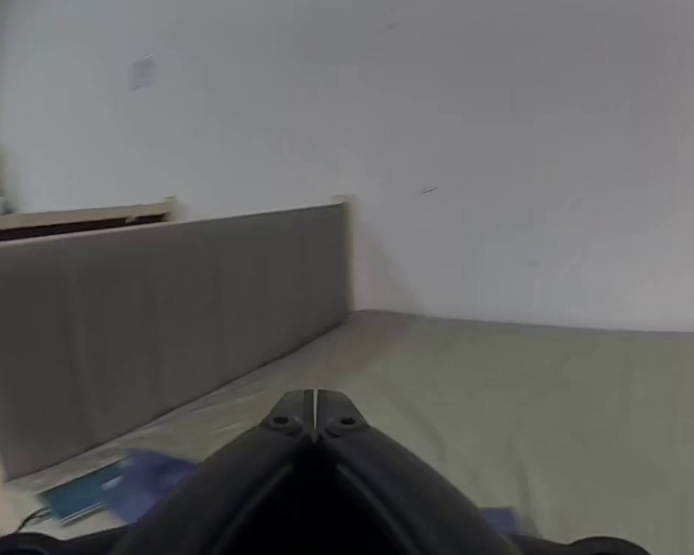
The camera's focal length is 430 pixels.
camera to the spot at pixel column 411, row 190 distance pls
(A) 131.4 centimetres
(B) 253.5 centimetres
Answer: A
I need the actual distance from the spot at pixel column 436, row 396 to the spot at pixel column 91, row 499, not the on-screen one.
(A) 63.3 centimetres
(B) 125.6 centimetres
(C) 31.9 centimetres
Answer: A
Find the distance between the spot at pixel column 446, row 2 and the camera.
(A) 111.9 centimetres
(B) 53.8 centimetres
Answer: A
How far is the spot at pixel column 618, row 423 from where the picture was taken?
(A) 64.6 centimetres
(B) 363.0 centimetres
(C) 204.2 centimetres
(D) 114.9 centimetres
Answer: A
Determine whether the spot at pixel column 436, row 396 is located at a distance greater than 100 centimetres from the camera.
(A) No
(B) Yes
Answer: A
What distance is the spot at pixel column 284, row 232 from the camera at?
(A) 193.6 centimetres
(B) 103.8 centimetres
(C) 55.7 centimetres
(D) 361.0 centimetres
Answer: B
